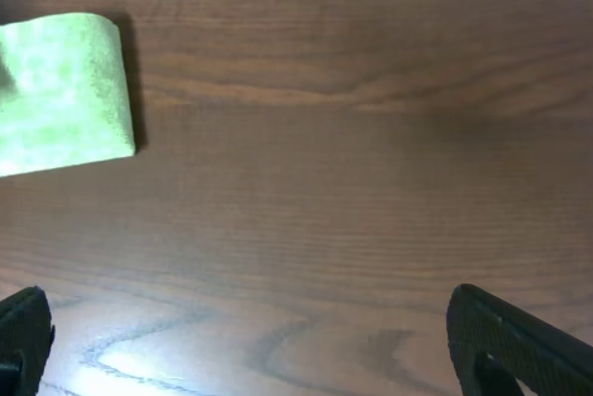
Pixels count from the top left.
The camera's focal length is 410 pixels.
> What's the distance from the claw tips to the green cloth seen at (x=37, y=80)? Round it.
~32 cm
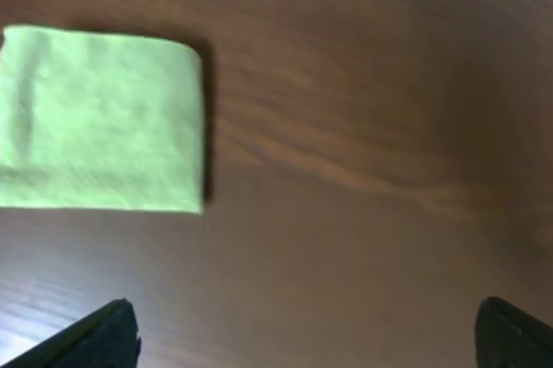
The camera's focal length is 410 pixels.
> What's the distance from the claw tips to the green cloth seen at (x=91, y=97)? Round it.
~26 cm
